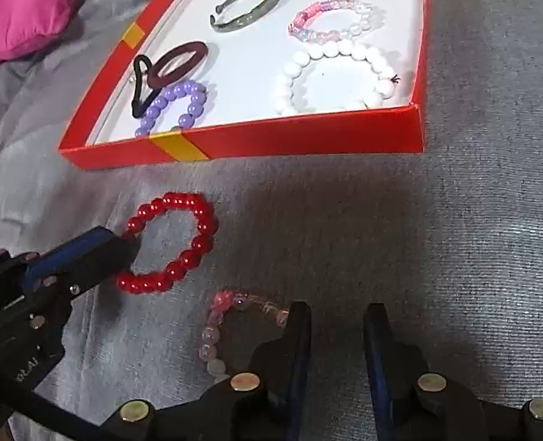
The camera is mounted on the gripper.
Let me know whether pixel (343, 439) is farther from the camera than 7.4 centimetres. yes
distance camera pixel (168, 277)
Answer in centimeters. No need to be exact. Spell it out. seventeen centimetres
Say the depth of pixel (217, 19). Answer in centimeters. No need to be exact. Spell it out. twenty-eight centimetres
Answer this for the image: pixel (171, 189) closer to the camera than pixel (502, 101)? no
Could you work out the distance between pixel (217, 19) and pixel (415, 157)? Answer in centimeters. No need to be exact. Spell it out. twenty-three centimetres
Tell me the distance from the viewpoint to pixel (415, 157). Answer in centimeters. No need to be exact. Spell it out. fifteen centimetres
